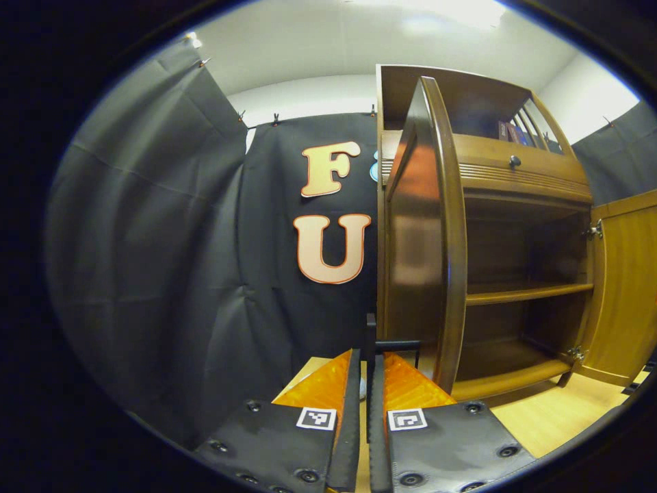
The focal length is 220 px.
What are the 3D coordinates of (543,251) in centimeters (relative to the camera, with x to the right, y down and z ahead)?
(71.8, 1.6, 47.5)

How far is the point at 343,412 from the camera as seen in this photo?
0.062 metres

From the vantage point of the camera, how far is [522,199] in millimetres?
308

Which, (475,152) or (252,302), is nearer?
(475,152)

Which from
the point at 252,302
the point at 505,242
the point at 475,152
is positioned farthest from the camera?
the point at 252,302

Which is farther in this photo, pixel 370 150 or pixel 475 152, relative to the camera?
pixel 370 150

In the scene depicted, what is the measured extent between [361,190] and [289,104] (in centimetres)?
86.0

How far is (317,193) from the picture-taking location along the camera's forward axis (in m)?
0.939

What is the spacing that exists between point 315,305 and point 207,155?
2.831ft

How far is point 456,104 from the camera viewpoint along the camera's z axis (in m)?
0.592

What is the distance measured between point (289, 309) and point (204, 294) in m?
0.405

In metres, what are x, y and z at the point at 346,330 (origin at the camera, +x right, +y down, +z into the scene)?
(0.069, 0.422, 0.907)

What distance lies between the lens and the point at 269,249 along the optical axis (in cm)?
96.5

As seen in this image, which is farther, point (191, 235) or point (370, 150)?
point (370, 150)

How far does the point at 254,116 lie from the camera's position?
110.8 cm

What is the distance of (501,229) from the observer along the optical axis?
594mm

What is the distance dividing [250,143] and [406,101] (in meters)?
0.843

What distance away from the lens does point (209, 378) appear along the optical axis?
617 mm

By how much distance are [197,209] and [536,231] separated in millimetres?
1237

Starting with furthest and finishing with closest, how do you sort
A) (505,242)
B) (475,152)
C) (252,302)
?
1. (252,302)
2. (505,242)
3. (475,152)

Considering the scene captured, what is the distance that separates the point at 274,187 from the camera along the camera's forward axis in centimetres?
100.5

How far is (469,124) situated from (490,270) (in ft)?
2.441

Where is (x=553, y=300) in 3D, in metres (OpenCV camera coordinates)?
(0.705, 0.200, 0.397)
